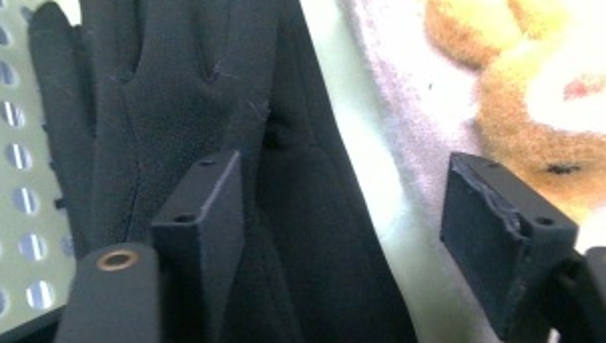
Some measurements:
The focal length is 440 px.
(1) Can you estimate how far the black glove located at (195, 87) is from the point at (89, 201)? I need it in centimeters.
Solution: About 5.1cm.
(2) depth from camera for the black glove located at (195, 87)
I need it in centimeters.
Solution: About 14.0cm.
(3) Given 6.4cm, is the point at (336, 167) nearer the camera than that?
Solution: No.
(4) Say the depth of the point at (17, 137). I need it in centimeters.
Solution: About 14.2cm.
